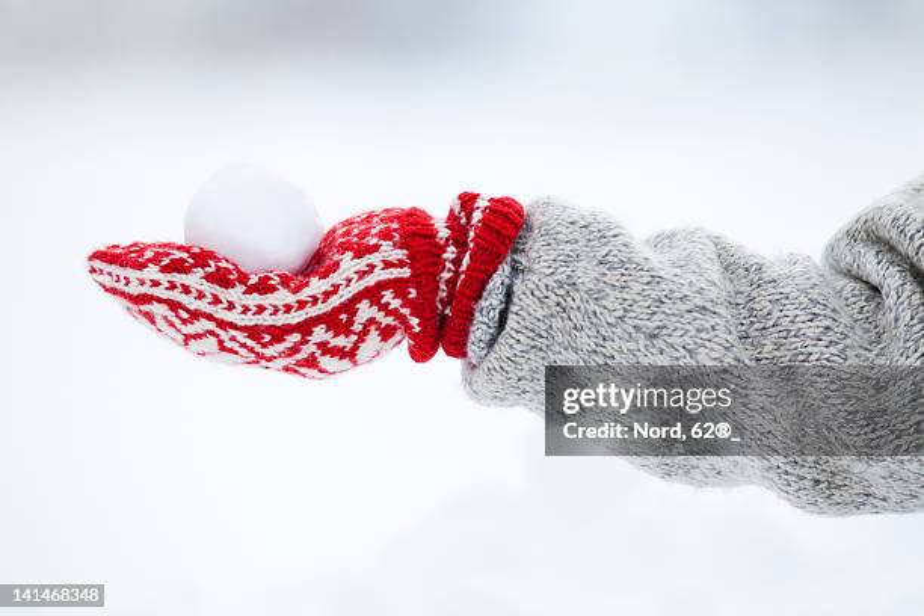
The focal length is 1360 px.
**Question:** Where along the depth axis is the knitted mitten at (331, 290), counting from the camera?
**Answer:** 0.769 m.

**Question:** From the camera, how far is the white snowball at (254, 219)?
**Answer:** 0.780 m.

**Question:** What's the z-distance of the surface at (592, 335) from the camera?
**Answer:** 0.754 m.

